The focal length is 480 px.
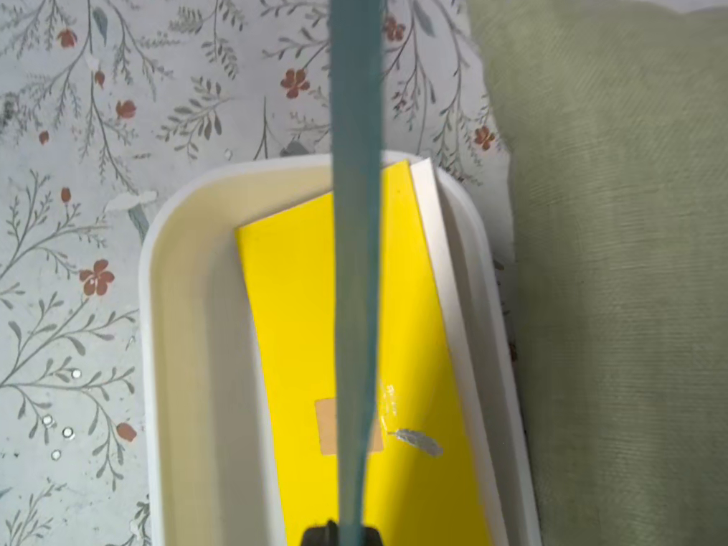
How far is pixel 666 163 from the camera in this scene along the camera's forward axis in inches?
8.29

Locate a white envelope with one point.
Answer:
(431,205)

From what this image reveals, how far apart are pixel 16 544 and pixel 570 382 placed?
0.286 m

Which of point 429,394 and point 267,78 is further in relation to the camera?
point 267,78

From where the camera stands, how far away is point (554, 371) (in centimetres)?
21.5

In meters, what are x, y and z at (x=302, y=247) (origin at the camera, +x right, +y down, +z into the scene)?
(-0.033, -0.012, 0.254)

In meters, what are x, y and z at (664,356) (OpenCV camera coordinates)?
(0.115, 0.030, 0.192)

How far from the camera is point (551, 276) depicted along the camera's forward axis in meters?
0.221

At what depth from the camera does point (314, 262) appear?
9.86 inches

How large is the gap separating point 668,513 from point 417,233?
5.61 inches

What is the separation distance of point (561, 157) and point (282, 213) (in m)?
0.140

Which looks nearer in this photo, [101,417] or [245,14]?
[101,417]

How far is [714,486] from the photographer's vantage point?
17.9cm

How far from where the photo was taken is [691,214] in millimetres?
205

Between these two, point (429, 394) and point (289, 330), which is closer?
point (429, 394)

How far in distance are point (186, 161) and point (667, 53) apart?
25.5cm

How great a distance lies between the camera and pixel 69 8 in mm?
299

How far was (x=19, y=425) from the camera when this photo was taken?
25.1 cm
